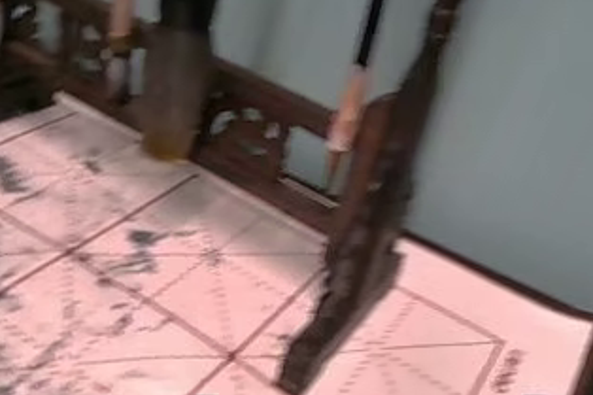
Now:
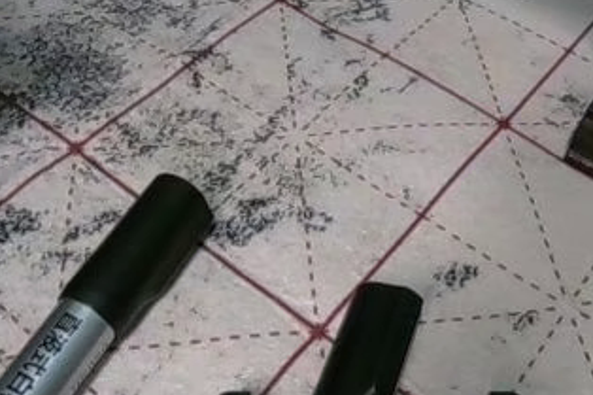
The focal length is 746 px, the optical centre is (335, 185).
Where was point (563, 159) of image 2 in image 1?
[275, 384]
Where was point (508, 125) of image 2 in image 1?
[236, 357]
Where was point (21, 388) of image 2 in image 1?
out of view
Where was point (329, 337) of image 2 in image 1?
out of view
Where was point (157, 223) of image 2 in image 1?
out of view
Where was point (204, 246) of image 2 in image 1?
out of view
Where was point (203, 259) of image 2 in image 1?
out of view
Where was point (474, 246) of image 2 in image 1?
out of view
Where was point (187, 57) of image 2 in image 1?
out of view
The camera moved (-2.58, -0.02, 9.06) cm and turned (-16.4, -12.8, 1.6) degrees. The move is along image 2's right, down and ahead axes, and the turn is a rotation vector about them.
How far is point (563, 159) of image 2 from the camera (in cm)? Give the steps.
In image 1: (275, 384)
Lens distortion: small
Without the rotation = (275, 384) rotated by (16.4, 12.8, -1.6) degrees = (445, 165)
Shift in x = 445 − 563 = -118 px
Pixels from centre = 445 − 335 = 110 px
Depth = (focal length × move right − pixels from centre × move ahead) / shift = (746 × (-2.58) − 110 × 9.06) / (-118) = (-1924.68 − 996.6) / (-118) = -2921.28 / (-118) = 24.8 cm
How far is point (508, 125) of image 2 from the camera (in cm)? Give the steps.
In image 1: (236, 357)
Lens distortion: small
Without the rotation = (236, 357) rotated by (16.4, 12.8, -1.6) degrees = (407, 140)
Shift in x = 407 − 508 = -101 px
Pixels from centre = 407 − 335 = 72 px
Depth = (focal length × move right − pixels from centre × move ahead) / shift = (746 × (-2.58) − 72 × 9.06) / (-101) = (-1924.68 − 652.32) / (-101) = -2577 / (-101) = 25.5 cm
